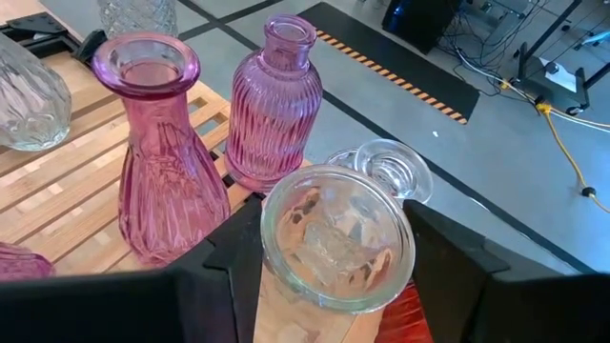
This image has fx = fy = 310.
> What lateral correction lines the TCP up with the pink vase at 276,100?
left: 1.1 inches
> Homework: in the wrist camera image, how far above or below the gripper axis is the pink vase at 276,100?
up: 1.1 inches
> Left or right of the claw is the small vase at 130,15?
left
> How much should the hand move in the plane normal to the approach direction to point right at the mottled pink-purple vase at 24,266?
left: 5.8 inches / down: 1.6 inches
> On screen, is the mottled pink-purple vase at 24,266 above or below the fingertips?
below
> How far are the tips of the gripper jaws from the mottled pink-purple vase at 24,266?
6.1 inches
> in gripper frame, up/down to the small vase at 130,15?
up: 3.3 inches
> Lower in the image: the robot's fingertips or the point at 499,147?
the robot's fingertips
